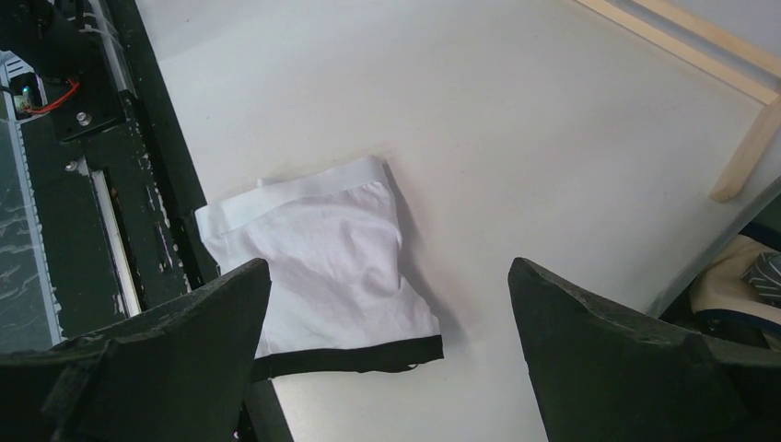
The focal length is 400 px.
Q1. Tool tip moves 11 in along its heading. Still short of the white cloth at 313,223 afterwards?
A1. No.

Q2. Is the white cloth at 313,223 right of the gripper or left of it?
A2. Left.

